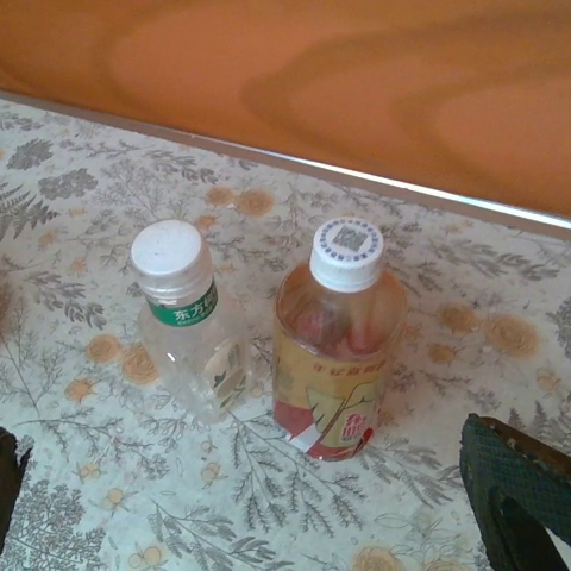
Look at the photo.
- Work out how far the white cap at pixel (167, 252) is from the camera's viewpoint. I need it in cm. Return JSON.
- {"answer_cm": 22.9}
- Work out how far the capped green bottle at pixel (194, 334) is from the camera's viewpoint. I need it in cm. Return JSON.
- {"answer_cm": 26.2}
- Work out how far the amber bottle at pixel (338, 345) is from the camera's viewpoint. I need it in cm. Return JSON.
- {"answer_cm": 21.0}
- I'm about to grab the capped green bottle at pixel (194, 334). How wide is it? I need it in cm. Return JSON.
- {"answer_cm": 6.1}
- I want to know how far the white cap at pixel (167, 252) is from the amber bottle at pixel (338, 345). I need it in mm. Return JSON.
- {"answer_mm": 93}
